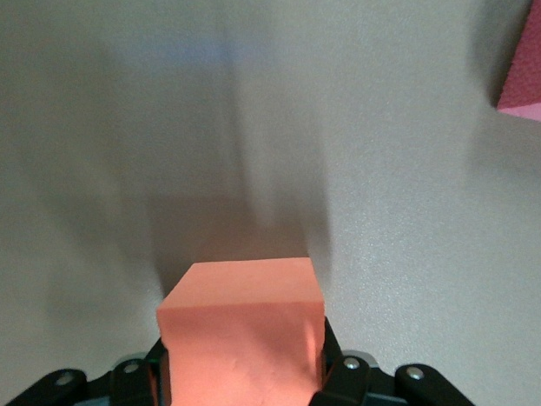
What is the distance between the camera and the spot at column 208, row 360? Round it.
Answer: ~12 centimeters.
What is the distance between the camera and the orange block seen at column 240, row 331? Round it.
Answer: ~12 centimeters.
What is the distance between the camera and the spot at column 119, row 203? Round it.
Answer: ~17 centimeters.
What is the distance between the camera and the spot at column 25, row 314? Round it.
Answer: ~19 centimeters.
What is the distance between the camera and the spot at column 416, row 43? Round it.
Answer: ~16 centimeters.
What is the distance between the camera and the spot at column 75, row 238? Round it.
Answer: ~18 centimeters.
